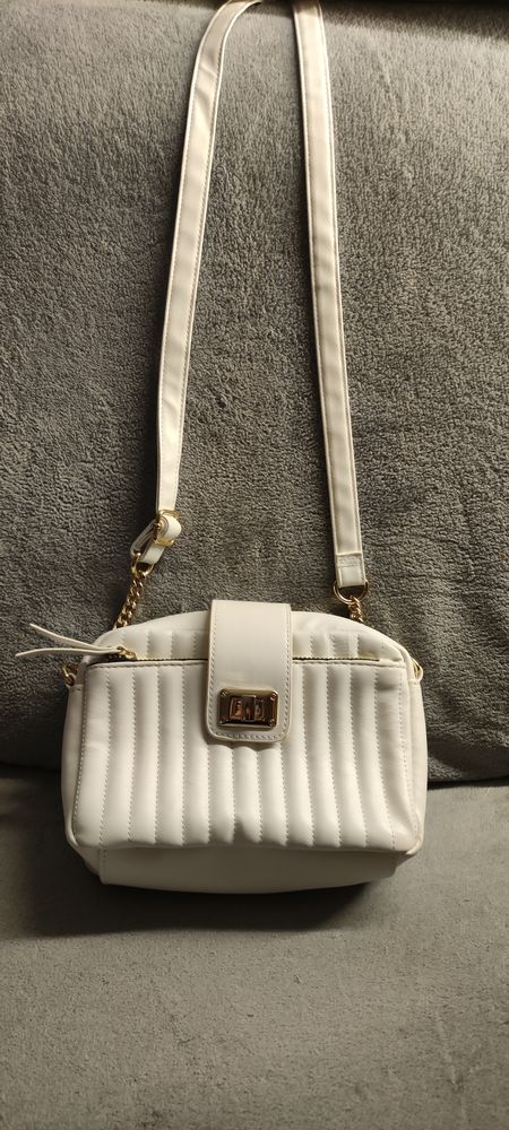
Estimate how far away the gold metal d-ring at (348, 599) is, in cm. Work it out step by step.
Endpoints: (361, 587), (361, 623)
Real span ≈ 2.5 cm
Apparent span = 623 - 587 = 36 px
Focal length ≈ 720 px
Depth = focal length * real span / apparent span = 720 * 2.5 / 36 = 50.0 cm
